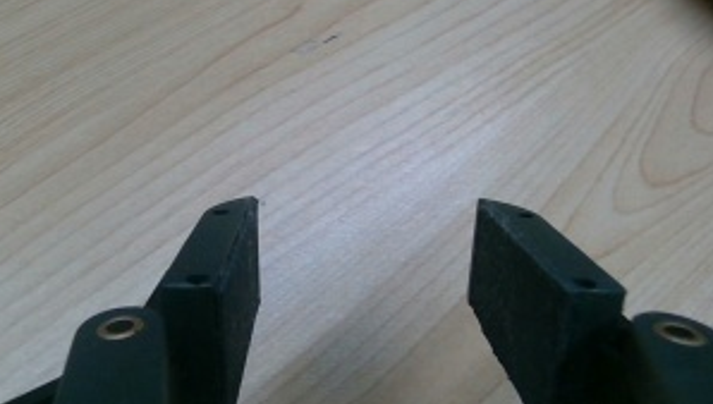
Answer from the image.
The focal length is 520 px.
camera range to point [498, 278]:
0.093 m
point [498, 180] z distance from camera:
0.159 m
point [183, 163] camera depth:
0.156 m
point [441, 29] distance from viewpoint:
0.193 m
